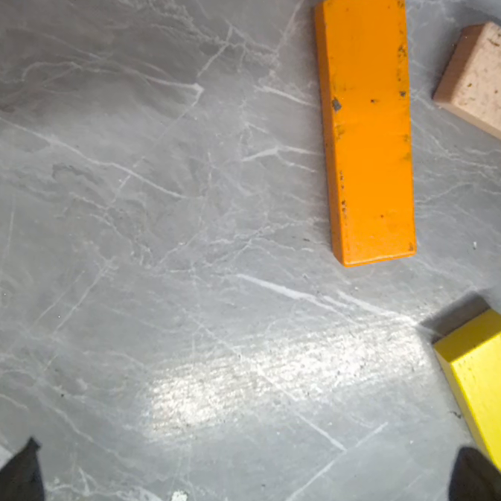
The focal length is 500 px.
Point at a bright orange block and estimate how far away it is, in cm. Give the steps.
Location: (358, 23)
Edges: (324, 132), (409, 126)
Apparent size = √((409 - 324)² + (132 - 126)²) = 85 px
Real size ≈ 3.0 cm
Depth = focal length × real size / apparent size = 500 × 3.0 / 85 = 17.6 cm
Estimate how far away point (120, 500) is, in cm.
19.8
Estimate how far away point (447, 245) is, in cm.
20.0
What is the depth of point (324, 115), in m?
0.18
